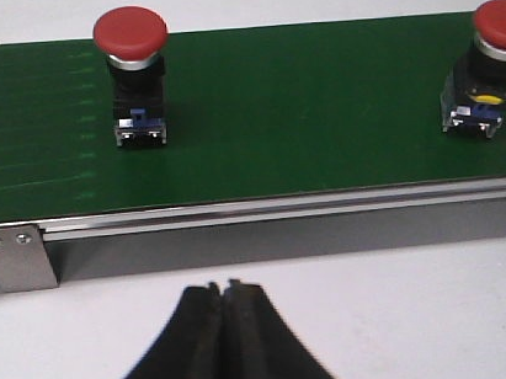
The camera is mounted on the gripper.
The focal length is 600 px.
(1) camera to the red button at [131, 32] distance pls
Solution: The z-distance from the camera to the red button at [131, 32] is 30.8 centimetres.
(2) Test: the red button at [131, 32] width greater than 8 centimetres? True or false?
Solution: False
